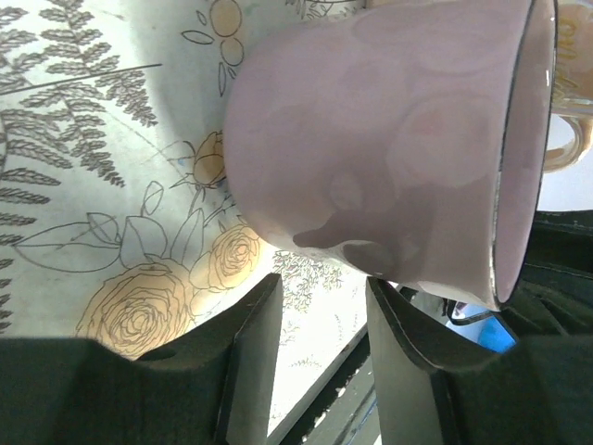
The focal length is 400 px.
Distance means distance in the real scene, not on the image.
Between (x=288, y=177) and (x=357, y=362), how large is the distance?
0.214 m

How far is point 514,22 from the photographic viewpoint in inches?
3.07

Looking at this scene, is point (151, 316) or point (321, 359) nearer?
point (151, 316)

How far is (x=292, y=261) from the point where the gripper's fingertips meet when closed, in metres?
0.041

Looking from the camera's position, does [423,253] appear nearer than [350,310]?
Yes

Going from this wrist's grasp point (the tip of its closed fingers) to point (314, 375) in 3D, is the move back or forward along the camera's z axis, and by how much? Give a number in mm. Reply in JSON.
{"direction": "forward", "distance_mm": 87}

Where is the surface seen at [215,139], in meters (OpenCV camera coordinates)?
(-0.026, -0.027, 0.135)

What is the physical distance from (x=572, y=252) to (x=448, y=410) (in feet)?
0.399

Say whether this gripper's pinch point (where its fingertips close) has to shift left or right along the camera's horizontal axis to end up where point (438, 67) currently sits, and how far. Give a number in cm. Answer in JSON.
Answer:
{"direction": "right", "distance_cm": 2.0}

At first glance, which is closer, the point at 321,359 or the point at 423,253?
the point at 423,253

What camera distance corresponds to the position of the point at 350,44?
0.101 metres

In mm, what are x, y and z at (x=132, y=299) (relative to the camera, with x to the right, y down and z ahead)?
(-49, 24, 125)

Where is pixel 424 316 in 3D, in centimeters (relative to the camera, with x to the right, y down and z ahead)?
(3.2, 2.3, 9.6)

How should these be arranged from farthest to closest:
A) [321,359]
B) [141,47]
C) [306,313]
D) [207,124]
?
[321,359] > [306,313] > [207,124] > [141,47]

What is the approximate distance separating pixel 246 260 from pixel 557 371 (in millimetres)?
137

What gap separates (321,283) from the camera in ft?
0.700

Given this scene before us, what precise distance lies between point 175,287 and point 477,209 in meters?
0.100

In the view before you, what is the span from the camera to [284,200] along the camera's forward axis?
0.379ft

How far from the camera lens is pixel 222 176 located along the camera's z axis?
141mm

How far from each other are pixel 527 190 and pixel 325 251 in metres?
0.081

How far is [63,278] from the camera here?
0.108m

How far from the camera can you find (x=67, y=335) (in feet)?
0.369

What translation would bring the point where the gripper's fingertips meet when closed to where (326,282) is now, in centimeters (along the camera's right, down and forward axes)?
(0.6, 1.2, 6.9)

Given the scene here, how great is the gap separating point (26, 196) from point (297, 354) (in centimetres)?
15.3

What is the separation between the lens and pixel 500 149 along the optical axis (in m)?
0.075

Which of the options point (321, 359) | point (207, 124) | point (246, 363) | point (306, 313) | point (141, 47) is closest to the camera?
point (246, 363)

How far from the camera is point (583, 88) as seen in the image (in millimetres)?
140
